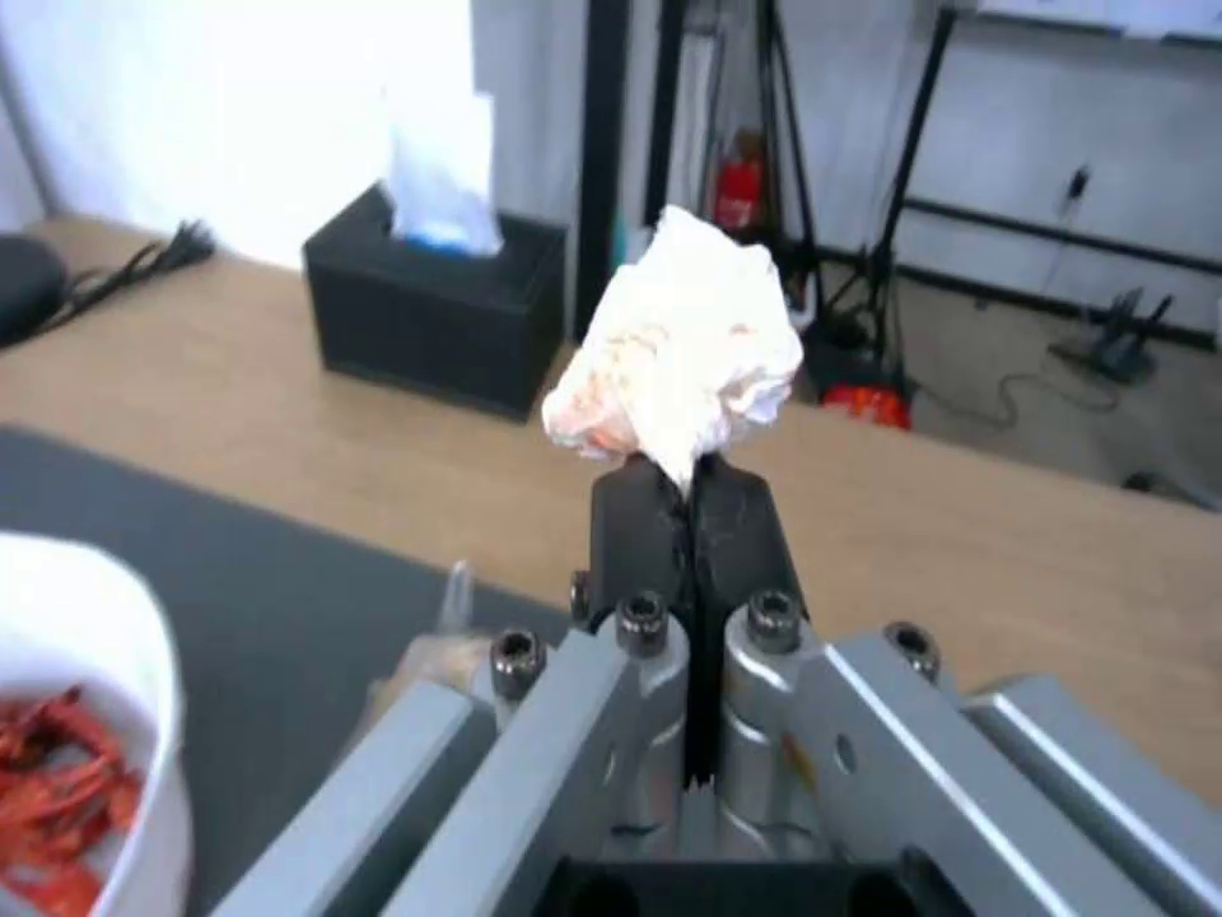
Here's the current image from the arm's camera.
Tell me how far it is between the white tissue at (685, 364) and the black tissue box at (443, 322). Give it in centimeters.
Roughly 41.0 centimetres.
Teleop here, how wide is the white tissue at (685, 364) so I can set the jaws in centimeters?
Roughly 4.0 centimetres.
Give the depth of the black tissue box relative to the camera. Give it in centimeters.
Roughly 50.0 centimetres.
